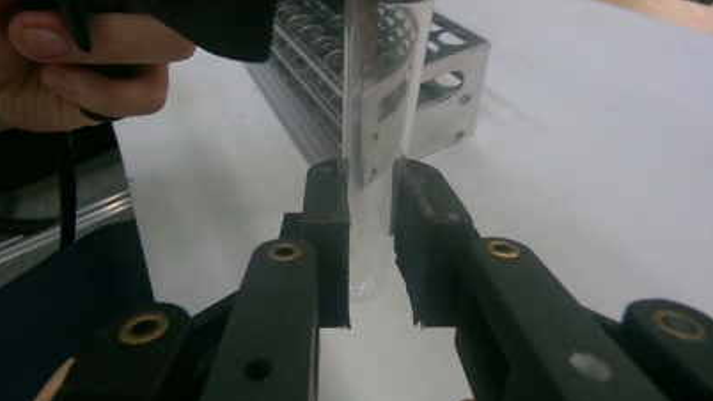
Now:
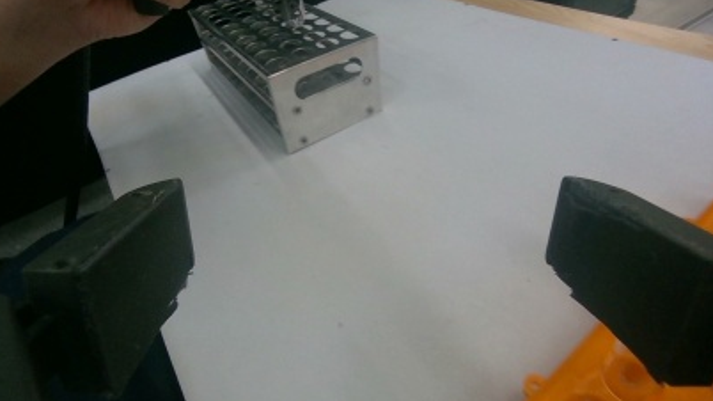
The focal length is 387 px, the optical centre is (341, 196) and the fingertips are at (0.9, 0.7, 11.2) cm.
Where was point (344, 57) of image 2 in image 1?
[444, 70]
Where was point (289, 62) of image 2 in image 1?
[375, 76]
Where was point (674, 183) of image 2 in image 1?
out of view
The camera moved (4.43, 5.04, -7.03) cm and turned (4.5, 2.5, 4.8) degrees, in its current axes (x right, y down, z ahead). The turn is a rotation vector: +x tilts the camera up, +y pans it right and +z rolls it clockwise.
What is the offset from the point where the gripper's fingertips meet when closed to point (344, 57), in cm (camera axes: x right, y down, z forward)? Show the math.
Same point in image 1: (444, 70)
Lens distortion: small
Corrected for the turn = (444, 70) rotated by (-4.5, -2.5, -4.8) degrees = (415, 97)
Disparity in x = 415 - 344 = 71 px
Pixels from centre = 415 - 341 = 74 px
Depth = (focal length * move right - pixels from centre * move ahead) / disparity = (387 * 4.43 - 74 * (-7.03)) / 71 = (1714.41 - (-520.22)) / 71 = 2234.63 / 71 = 31.5 cm
Right of the camera = (x - centre x) * depth / focal length = (344 - 341) * 31.5 / 387 = 0.2 cm
Down from the camera = (y - centre y) * depth / focal length = (57 - 196) * 31.5 / 387 = -11.3 cm
Offset = (right, down, depth) - fingertips = (0.2, -11.3, 31.5) - (0.9, 0.7, 11.2) = (-0.7, -12.0, 20.3) cm
Between the fingers? no
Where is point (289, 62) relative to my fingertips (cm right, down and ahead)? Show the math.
Same point in image 1: (375, 76)
Lens distortion: small
Corrected for the turn = (375, 76) rotated by (-4.5, -2.5, -4.8) degrees = (349, 107)
Disparity in x = 349 - 289 = 60 px
Pixels from centre = 349 - 341 = 8 px
Depth = (focal length * move right - pixels from centre * move ahead) / disparity = (387 * 4.43 - 8 * (-7.03)) / 60 = (1714.41 - (-56.24)) / 60 = 1770.65 / 60 = 29.5 cm
Right of the camera = (x - centre x) * depth / focal length = (289 - 341) * 29.5 / 387 = -4.0 cm
Down from the camera = (y - centre y) * depth / focal length = (62 - 196) * 29.5 / 387 = -10.2 cm
Offset = (right, down, depth) - fingertips = (-4.0, -10.2, 29.5) - (0.9, 0.7, 11.2) = (-4.9, -10.9, 18.3) cm
Between the fingers? no
